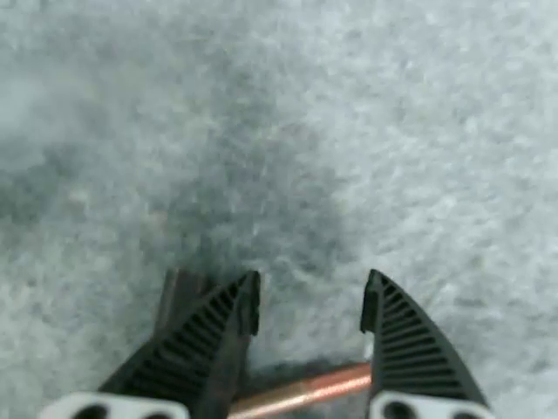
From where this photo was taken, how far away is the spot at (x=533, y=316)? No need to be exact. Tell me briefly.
About 0.15m from the camera.

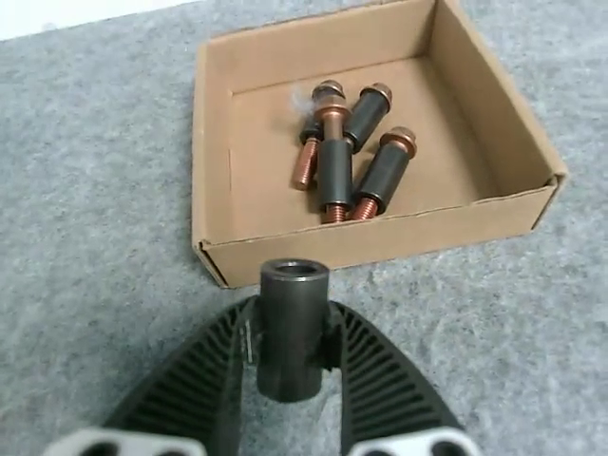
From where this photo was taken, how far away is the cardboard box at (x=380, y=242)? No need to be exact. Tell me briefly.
About 0.19m from the camera.

